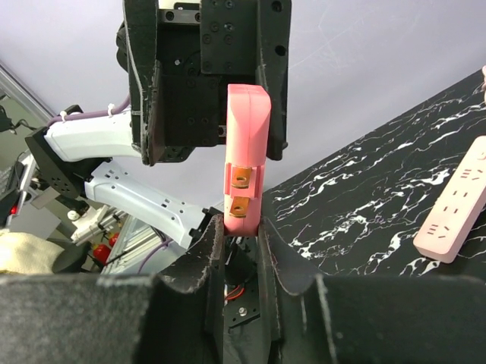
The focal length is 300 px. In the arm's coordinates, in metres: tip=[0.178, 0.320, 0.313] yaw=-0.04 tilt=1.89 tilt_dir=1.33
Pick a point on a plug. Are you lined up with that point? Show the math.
Plug: pixel (244, 145)
Where the gripper would land if lowered straight down: below the image
Offset right in the image ≈ 0.027 m
Offset up in the image ≈ -0.018 m (measured parallel to the ground, though from here the point appears above the landing spot)
Image right, in the arm's axes = (cos(yaw), sin(yaw)) = (cos(-0.04), sin(-0.04)) = (0.999, -0.040)
Image up, in the arm's axes = (-sin(yaw), cos(yaw)) = (0.040, 0.999)
Move = offset right * image right + offset up * image up = 0.027 * (0.999, -0.040) + (-0.018) * (0.040, 0.999) = (0.026, -0.019) m
Goal = tip + move = (0.178, 0.320) + (0.026, -0.019) = (0.204, 0.301) m
Length of the move = sqrt(0.026^2 + (-0.019)^2) = 0.032 m
Lined up (within 0.02 m)? 0.032 >= 0.02, so no
